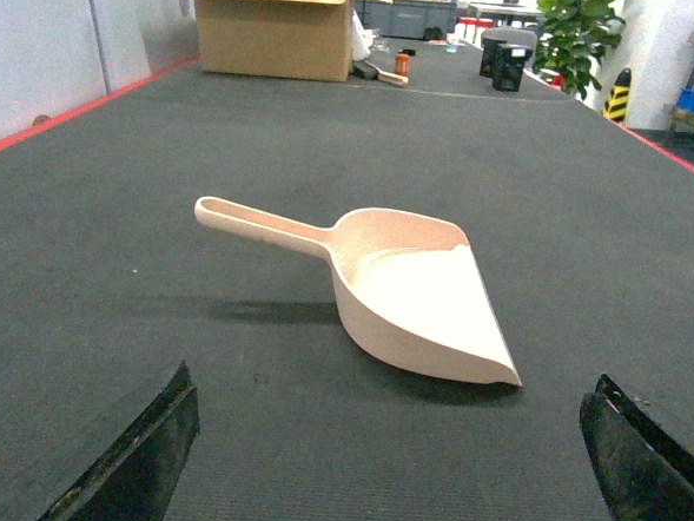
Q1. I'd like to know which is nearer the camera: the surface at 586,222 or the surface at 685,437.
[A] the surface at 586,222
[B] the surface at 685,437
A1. B

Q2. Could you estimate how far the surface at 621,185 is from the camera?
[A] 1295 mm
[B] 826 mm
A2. B

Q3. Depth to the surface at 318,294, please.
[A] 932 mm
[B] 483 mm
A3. B

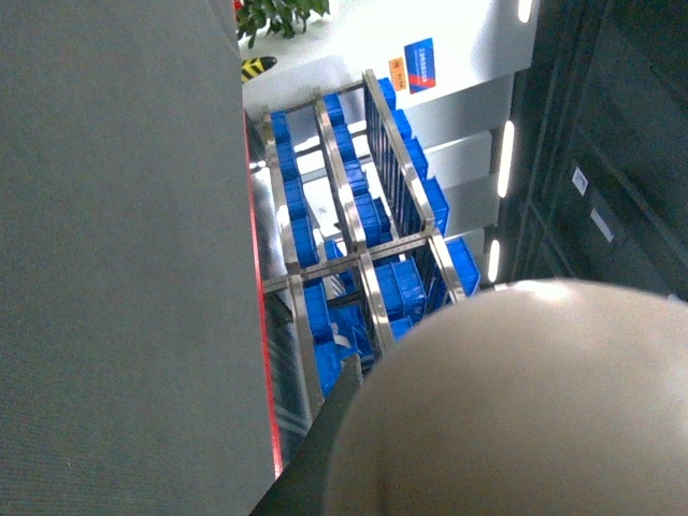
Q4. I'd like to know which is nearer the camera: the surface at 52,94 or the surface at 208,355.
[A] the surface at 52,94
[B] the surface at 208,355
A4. A

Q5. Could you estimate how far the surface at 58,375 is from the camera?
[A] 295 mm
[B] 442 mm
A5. A

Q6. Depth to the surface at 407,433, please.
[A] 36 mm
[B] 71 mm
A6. B

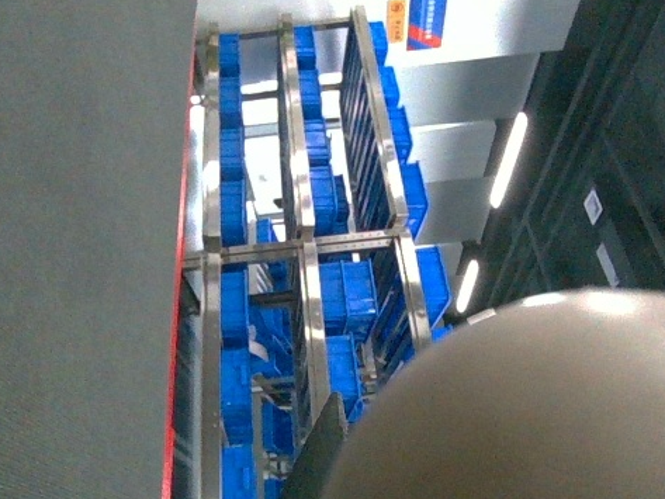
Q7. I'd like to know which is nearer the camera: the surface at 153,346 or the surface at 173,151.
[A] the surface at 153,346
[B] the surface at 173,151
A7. A

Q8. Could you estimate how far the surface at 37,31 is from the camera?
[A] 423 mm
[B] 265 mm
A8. A

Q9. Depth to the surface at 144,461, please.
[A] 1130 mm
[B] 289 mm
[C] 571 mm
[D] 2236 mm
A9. C

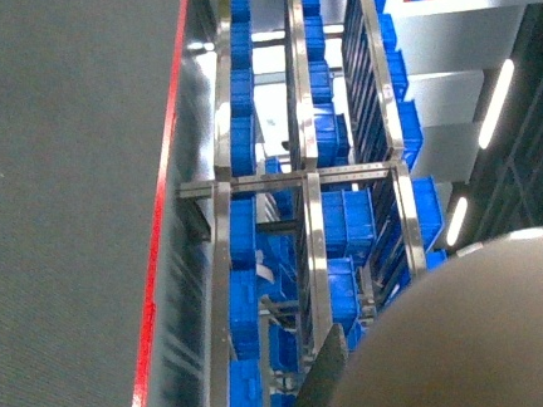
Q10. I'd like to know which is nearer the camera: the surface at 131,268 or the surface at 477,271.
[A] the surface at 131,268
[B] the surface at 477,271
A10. B

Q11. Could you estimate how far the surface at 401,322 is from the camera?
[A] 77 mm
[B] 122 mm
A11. A

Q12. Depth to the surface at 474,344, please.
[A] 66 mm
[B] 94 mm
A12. A

